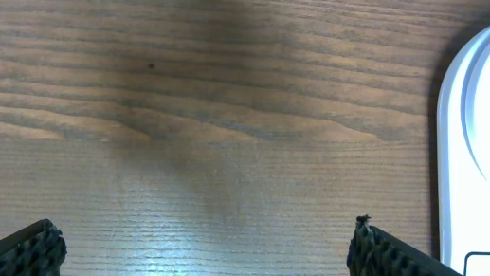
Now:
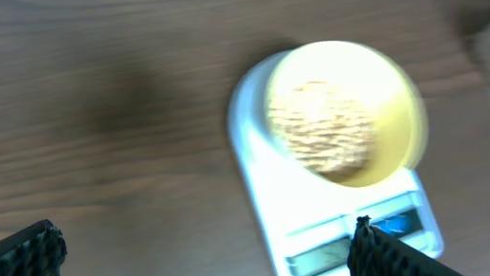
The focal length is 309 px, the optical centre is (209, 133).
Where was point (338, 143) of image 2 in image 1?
out of view
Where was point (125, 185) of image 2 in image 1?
[282, 121]
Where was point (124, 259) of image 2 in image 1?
[259, 208]
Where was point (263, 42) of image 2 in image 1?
out of view
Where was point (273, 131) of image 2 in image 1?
out of view
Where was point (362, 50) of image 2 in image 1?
out of view
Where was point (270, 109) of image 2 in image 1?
out of view
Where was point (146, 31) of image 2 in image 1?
out of view
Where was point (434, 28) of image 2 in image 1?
out of view
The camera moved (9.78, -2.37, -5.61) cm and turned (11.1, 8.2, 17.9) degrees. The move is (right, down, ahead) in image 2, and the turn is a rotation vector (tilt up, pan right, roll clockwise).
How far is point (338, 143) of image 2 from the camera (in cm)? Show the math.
In image 1: out of view, so can't triangulate
Estimated depth: about 25.7 cm
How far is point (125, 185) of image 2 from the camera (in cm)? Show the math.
In image 1: (282, 121)
Lens distortion: small
Corrected for the turn = (282, 121) rotated by (-11.1, -8.2, -17.9) degrees = (240, 165)
Shift in x = 240 - 125 = 115 px
Pixels from centre = 240 - 209 = 31 px
Depth = (focal length * move right - pixels from centre * move ahead) / shift = (309 * 9.78 - 31 * (-5.61)) / 115 = (3022.02 - (-173.91)) / 115 = 3195.93 / 115 = 27.8 cm
